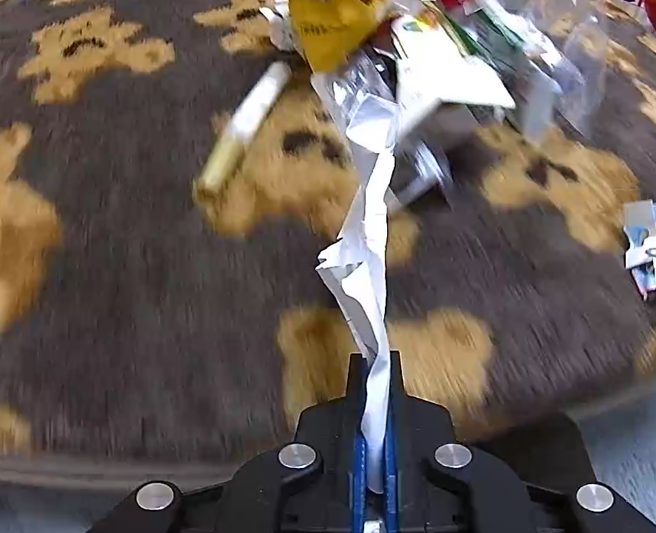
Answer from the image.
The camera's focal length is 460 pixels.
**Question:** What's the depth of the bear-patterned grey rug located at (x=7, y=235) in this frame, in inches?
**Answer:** 6.7 inches.

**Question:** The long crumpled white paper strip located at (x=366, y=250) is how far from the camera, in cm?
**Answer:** 11.8 centimetres.

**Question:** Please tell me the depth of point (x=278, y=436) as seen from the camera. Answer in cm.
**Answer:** 14.6 centimetres.

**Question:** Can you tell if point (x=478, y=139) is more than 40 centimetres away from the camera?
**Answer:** No.

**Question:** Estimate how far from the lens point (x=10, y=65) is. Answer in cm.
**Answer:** 24.5 centimetres.

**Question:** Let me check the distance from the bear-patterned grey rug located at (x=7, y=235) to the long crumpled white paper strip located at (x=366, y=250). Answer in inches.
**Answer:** 6.6 inches.

